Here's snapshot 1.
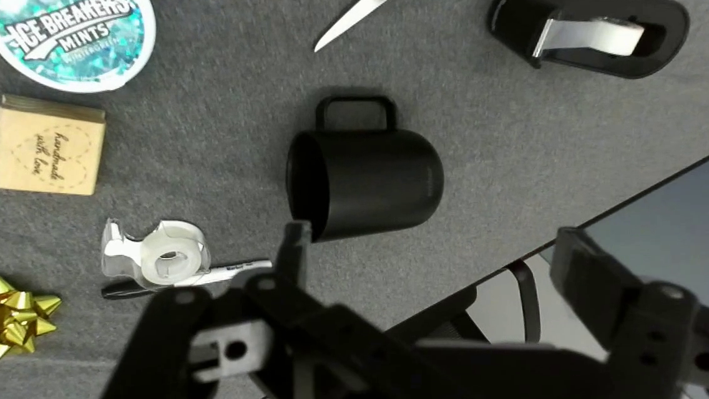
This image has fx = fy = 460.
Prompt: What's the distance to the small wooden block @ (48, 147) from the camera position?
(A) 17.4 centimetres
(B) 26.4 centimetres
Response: B

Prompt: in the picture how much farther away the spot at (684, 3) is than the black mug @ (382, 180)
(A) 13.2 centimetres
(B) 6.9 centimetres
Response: A

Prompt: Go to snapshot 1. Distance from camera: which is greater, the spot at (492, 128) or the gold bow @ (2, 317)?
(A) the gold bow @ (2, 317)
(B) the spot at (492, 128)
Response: B

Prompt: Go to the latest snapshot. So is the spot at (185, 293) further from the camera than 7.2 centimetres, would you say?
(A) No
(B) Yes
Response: B

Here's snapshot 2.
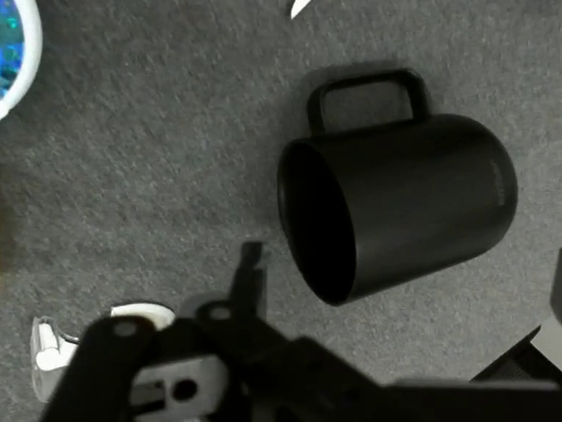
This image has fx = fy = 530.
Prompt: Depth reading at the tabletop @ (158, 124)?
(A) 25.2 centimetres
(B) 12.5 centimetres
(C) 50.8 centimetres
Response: A

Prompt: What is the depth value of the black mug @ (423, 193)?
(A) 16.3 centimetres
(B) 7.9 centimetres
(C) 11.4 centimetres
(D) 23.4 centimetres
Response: D

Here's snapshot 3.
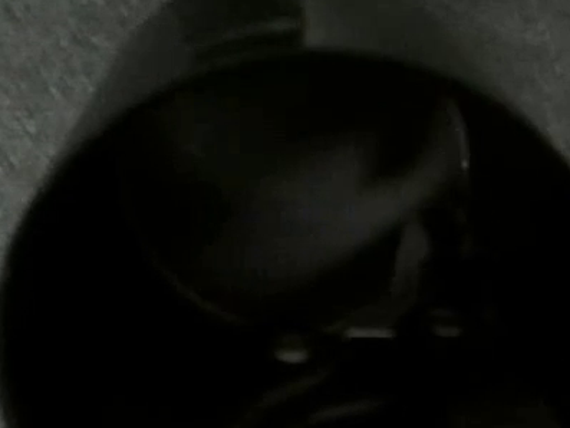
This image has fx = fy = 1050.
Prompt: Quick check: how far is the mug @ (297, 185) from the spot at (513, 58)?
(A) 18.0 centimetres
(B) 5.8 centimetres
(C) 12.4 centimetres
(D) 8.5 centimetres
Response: B

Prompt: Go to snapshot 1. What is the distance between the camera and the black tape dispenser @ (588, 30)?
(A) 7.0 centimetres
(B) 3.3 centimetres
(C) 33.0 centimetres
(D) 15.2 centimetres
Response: C

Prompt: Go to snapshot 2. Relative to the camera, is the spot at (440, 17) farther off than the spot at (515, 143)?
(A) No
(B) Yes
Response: A

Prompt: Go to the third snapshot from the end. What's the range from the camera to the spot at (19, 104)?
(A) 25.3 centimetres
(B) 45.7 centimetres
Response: A

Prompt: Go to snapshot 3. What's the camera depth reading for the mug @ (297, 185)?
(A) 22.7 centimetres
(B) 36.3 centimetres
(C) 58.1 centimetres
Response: A

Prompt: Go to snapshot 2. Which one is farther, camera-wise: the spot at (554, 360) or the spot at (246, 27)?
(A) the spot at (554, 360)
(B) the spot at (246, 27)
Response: A

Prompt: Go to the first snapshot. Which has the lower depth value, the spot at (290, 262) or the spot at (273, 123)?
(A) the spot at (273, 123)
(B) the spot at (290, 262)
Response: B

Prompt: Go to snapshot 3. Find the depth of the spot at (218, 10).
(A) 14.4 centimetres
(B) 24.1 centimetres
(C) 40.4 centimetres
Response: A

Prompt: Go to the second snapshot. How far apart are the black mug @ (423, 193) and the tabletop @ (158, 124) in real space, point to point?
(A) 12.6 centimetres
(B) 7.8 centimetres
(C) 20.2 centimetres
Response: A

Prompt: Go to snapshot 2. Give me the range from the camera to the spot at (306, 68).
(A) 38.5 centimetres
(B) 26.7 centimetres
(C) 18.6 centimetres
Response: B

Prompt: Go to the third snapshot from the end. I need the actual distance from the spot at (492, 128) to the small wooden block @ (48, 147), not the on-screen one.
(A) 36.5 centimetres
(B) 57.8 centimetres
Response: A

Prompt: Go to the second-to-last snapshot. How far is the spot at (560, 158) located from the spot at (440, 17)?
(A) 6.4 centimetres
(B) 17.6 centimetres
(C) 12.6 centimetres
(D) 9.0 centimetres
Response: B

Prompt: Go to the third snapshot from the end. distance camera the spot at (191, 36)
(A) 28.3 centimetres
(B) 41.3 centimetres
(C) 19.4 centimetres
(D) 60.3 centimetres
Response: A

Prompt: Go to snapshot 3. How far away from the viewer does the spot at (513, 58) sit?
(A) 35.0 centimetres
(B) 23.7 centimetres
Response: B

